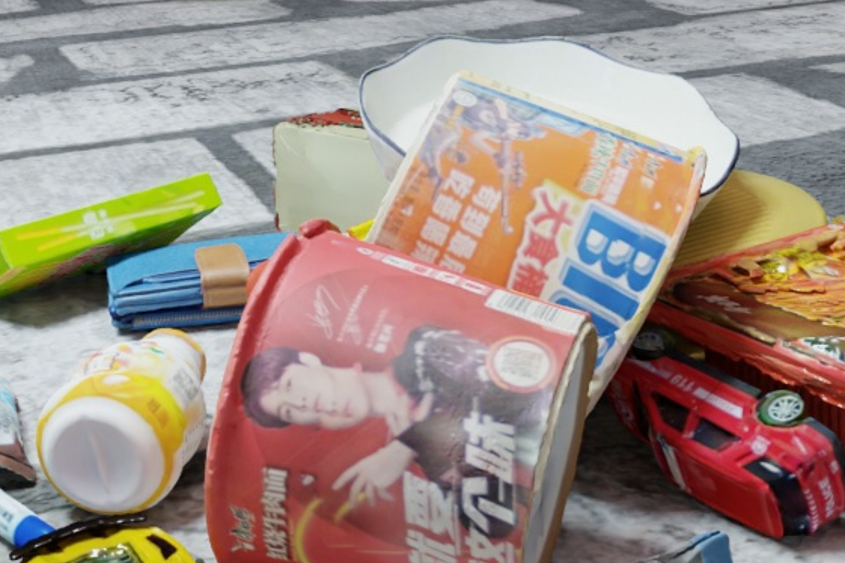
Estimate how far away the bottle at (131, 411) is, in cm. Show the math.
Opposite edges: (121, 341), (121, 514)
Physical size ≈ 7.6 cm
Apparent size = 514 - 341 = 173 px
Focal length ≈ 1380 px
Distance = focal length * physical size / apparent size = 1380 * 7.6 / 173 = 60.6 cm
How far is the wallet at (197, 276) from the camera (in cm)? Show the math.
Opposite edges: (107, 272), (274, 253)
Physical size ≈ 10.0 cm
Apparent size = sqrt((274 - 107)^2 + (272 - 253)^2) = 168 px
Distance = focal length * physical size / apparent size = 1380 * 10.0 / 168 = 82.1 cm
